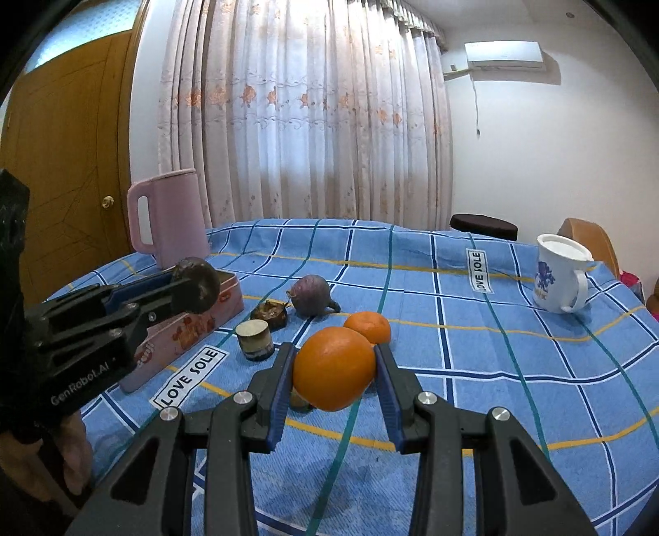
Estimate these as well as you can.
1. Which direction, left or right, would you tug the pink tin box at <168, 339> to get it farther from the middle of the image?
left
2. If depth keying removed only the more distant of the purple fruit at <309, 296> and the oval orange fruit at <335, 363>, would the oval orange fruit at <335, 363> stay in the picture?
yes
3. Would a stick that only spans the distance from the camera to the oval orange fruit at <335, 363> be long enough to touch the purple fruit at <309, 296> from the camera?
no
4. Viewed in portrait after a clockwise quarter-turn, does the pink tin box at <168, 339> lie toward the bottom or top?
top
